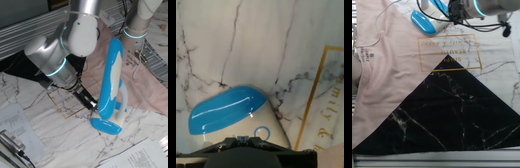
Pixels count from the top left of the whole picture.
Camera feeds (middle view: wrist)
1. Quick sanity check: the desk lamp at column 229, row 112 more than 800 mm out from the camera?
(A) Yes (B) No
B
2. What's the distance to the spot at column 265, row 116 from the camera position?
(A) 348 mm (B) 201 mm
A
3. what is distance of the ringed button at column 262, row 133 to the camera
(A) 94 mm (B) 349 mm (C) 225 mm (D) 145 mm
B
